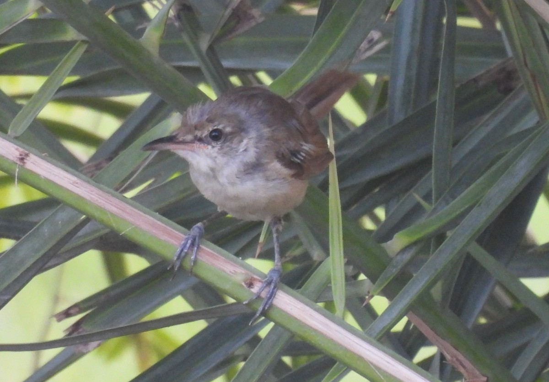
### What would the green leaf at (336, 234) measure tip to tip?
About 6.9 centimeters

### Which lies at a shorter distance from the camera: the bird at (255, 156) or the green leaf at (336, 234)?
The green leaf

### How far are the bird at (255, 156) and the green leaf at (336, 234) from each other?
About 11.1 centimeters

